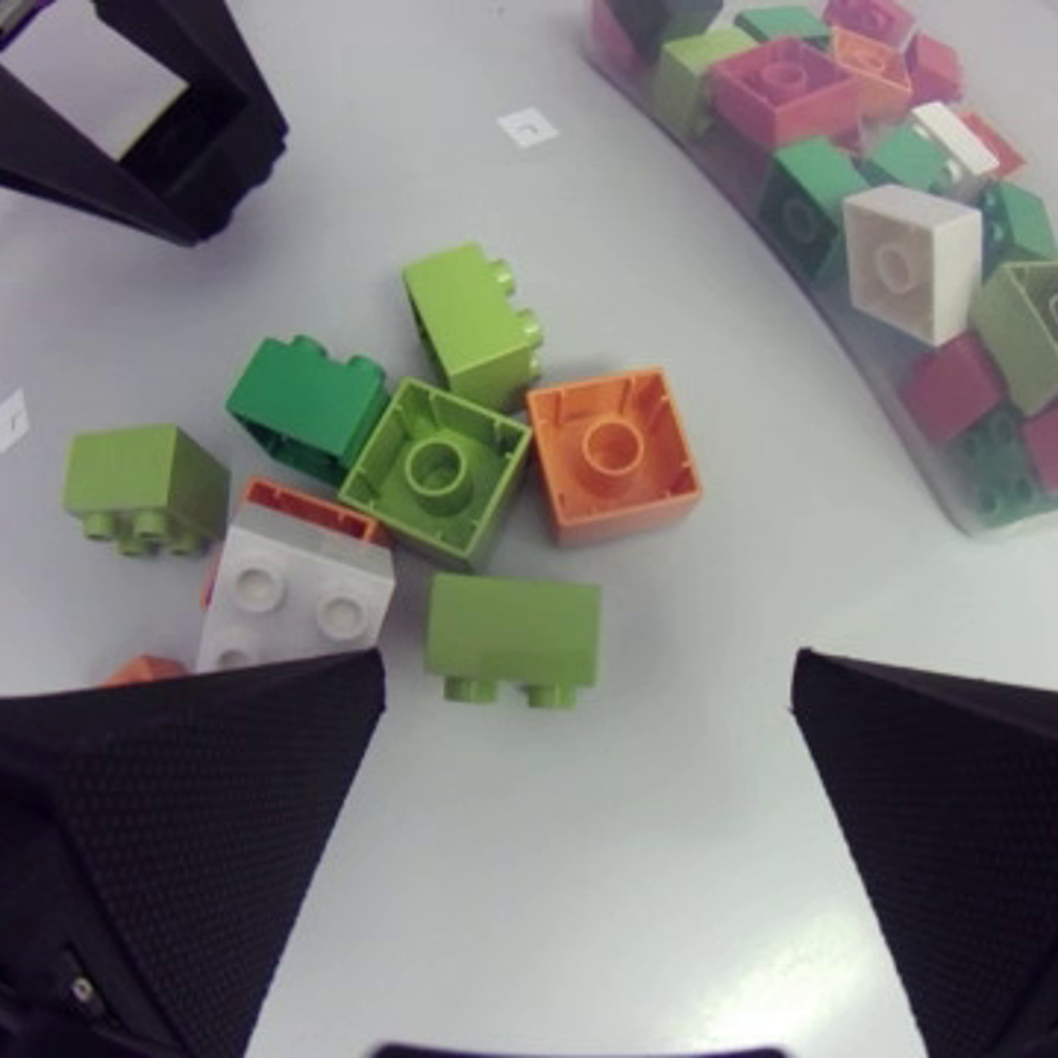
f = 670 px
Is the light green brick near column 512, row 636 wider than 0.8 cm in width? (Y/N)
Y.
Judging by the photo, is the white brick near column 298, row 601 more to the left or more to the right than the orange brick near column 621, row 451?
left
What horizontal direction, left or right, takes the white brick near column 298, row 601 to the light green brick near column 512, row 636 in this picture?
right
